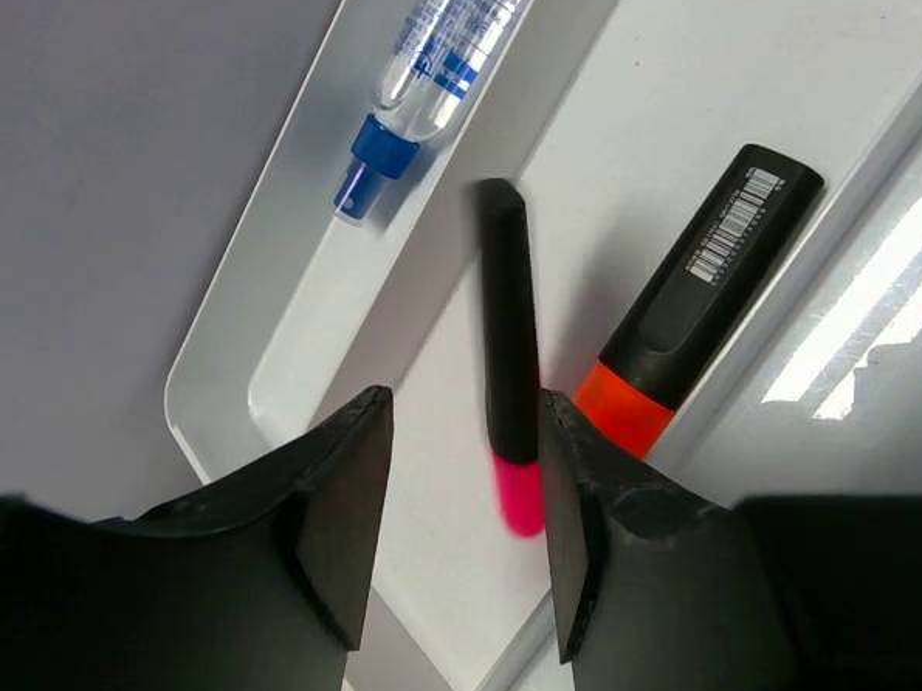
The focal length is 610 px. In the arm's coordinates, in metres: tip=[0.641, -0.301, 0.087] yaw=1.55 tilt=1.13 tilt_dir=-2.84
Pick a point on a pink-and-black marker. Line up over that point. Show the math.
Pink-and-black marker: pixel (510, 346)
Where the gripper would land: (571, 408)
Offset right in the picture ~ 0.026 m, ignoring height (the point only appears left of the landing spot because of the viewpoint)
Offset up in the picture ~ 0.010 m
Picture right, in the arm's axes = (cos(yaw), sin(yaw)) = (cos(1.55), sin(1.55)) = (0.021, 1.000)
Picture up, in the arm's axes = (-sin(yaw), cos(yaw)) = (-1.000, 0.021)
Move = offset right * picture right + offset up * picture up = 0.026 * (0.021, 1.000) + 0.010 * (-1.000, 0.021) = (-0.009, 0.026) m
New position = tip + move = (0.641, -0.301) + (-0.009, 0.026) = (0.632, -0.275) m
Distance to move = sqrt((-0.009)**2 + 0.026**2) = 0.028 m
Lined up before moving (within 0.02 m)? 0.028 >= 0.02, so no
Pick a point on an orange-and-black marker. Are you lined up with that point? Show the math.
Orange-and-black marker: pixel (698, 299)
Where the gripper would land: (571, 408)
Offset right in the picture ~ 0.045 m
Offset up in the picture ~ 0.027 m
Picture right, in the arm's axes = (cos(yaw), sin(yaw)) = (cos(1.55), sin(1.55)) = (0.021, 1.000)
Picture up, in the arm's axes = (-sin(yaw), cos(yaw)) = (-1.000, 0.021)
Move = offset right * picture right + offset up * picture up = 0.045 * (0.021, 1.000) + 0.027 * (-1.000, 0.021) = (-0.026, 0.046) m
New position = tip + move = (0.641, -0.301) + (-0.026, 0.046) = (0.615, -0.255) m
Distance to move = sqrt((-0.026)**2 + 0.046**2) = 0.053 m
Lined up (within 0.02 m)? 0.053 >= 0.02, so no
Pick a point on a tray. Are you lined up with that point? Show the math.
Tray: pixel (219, 330)
Where the gripper would land: (571, 408)
Offset right in the picture ~ -0.156 m
Offset up in the picture ~ 0.036 m
Picture right, in the arm's axes = (cos(yaw), sin(yaw)) = (cos(1.55), sin(1.55)) = (0.021, 1.000)
Picture up, in the arm's axes = (-sin(yaw), cos(yaw)) = (-1.000, 0.021)
Move = offset right * picture right + offset up * picture up = -0.156 * (0.021, 1.000) + 0.036 * (-1.000, 0.021) = (-0.039, -0.155) m
New position = tip + move = (0.641, -0.301) + (-0.039, -0.155) = (0.602, -0.456) m
Distance to move = sqrt((-0.039)**2 + (-0.155)**2) = 0.160 m
Lined up (within 0.02 m)? 0.160 >= 0.02, so no
